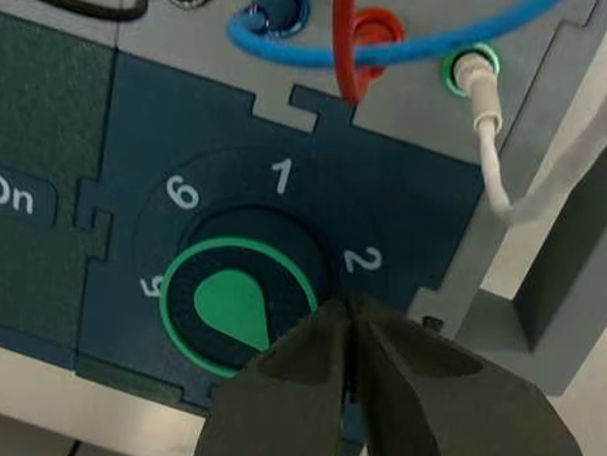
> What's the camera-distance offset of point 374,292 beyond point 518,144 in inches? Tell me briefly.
Roughly 0.9 inches.
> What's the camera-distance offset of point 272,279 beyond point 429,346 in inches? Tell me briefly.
Roughly 1.4 inches.
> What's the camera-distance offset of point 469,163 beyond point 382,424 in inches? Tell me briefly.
Roughly 1.0 inches.
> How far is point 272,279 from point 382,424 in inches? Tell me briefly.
It's about 1.7 inches.
